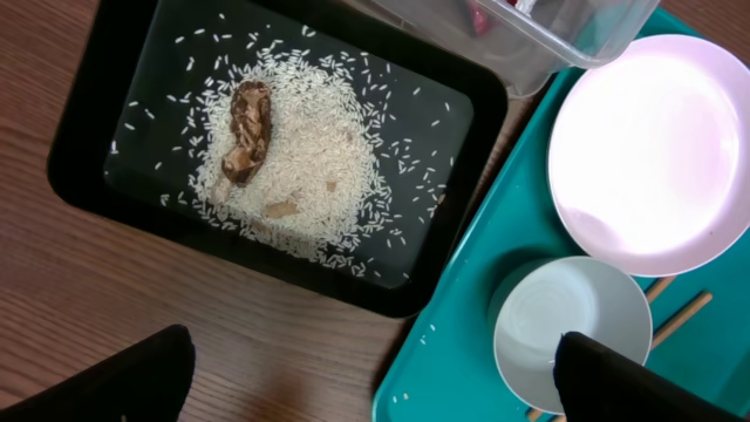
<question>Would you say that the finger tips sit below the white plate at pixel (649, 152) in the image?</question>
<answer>yes</answer>
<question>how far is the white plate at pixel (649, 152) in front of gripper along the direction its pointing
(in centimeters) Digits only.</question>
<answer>22.8</answer>
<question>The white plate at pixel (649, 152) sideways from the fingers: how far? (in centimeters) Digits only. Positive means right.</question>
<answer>22.4</answer>
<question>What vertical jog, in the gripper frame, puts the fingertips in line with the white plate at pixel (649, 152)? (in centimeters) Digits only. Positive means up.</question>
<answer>-2.0</answer>
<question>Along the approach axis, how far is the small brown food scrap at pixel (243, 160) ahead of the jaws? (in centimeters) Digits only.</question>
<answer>18.7</answer>
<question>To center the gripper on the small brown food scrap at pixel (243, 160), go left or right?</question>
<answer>left</answer>
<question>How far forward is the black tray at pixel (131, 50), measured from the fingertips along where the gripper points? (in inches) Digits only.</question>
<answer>8.6</answer>
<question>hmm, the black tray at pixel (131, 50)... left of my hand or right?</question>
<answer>left</answer>
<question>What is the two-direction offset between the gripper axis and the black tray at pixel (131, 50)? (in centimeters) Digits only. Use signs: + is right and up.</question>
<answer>(-17.3, 5.7)</answer>
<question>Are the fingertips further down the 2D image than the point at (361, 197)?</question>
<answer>yes</answer>
